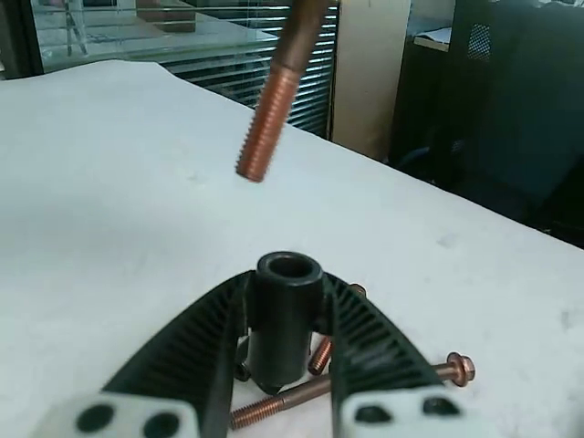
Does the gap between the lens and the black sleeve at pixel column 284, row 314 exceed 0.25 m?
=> nope
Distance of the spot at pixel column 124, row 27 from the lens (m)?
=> 0.786
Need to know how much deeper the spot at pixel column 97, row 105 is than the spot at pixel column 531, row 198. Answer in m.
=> 0.095
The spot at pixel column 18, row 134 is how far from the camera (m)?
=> 0.449
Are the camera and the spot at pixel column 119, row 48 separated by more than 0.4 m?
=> yep
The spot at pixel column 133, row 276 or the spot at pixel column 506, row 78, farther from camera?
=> spot at pixel column 506, row 78
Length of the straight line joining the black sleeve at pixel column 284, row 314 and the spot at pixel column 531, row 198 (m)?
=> 0.423
